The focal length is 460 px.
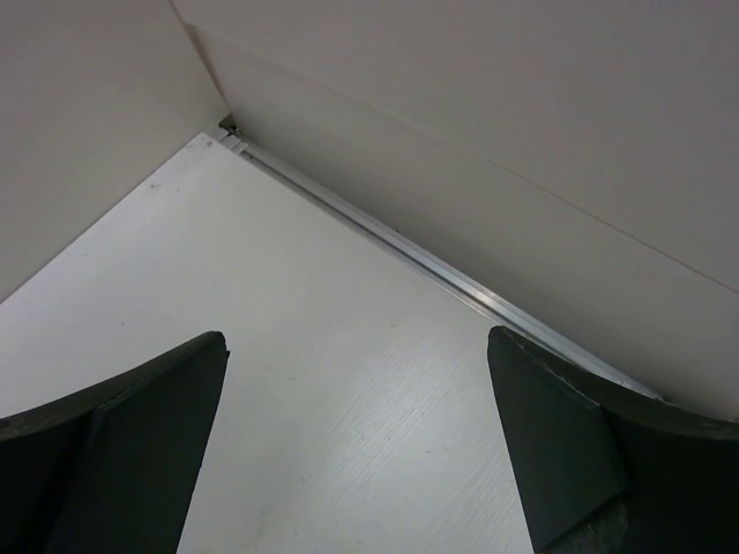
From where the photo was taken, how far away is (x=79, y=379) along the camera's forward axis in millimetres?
522

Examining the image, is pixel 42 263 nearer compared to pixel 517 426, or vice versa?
pixel 517 426

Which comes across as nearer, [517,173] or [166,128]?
[517,173]

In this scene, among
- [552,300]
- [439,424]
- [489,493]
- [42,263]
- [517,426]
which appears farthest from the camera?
[42,263]

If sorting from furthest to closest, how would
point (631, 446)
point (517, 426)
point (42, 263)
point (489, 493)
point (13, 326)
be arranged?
point (42, 263), point (13, 326), point (489, 493), point (517, 426), point (631, 446)

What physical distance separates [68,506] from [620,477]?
0.288 ft

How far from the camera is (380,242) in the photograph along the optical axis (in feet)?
1.834

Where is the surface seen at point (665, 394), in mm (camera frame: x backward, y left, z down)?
(-461, -300, 116)

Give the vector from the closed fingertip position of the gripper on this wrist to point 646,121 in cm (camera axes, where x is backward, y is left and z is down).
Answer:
(-11.5, -16.6, -11.2)

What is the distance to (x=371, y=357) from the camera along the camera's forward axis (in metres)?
0.480

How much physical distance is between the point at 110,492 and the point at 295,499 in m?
0.381

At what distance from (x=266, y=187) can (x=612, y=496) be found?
1.953 ft

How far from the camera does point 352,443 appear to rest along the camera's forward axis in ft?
1.449

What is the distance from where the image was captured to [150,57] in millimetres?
577

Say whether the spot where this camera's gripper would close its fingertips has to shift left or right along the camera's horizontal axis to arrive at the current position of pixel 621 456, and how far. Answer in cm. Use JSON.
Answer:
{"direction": "right", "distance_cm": 4.4}

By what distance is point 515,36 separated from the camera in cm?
27.9

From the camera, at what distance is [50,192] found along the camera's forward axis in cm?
57.6

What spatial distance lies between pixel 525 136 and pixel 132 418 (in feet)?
1.056

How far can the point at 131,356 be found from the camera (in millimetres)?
526

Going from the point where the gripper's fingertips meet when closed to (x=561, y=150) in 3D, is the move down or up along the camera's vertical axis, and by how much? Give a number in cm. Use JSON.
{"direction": "up", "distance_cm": 11.1}

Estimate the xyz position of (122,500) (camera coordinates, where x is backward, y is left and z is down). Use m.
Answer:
(-0.088, 0.049, 0.043)

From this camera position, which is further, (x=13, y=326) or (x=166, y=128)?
(x=166, y=128)

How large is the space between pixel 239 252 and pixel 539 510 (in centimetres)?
51.7

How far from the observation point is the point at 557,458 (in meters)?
0.094

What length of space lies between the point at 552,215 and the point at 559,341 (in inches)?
6.89

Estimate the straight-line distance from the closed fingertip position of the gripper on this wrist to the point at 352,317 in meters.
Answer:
0.356

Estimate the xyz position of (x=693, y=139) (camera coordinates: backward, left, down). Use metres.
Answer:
(-0.253, -0.181, -0.079)
